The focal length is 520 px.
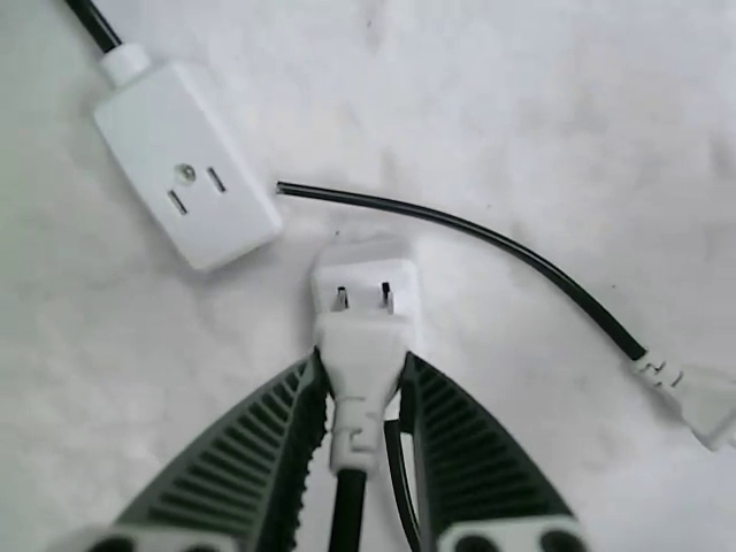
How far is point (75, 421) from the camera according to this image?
18.3cm

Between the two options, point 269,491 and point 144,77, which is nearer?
point 269,491

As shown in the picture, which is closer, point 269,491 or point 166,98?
point 269,491

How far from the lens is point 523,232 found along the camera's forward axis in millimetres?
154

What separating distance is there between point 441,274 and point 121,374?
11.0 cm

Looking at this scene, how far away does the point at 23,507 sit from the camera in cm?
20.4

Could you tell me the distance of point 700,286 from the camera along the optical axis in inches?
6.26

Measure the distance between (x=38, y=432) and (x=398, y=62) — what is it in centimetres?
17.4

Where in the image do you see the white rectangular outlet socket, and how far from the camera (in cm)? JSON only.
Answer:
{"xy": [190, 185], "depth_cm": 13.3}

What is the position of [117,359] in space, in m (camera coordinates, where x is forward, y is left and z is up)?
(0.171, 0.078, -0.029)

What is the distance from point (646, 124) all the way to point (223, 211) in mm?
115

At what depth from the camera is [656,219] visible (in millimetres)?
151

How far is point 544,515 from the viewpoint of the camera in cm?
8.1

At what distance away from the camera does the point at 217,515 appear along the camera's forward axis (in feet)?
0.27

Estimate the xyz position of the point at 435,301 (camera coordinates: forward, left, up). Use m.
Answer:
(0.161, -0.024, -0.010)

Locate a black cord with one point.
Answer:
(704, 397)

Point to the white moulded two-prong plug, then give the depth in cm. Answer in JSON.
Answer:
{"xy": [365, 328], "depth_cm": 12.5}

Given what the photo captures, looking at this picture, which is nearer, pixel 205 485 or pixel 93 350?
pixel 205 485

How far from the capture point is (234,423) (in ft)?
0.33

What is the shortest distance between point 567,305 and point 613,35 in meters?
0.08
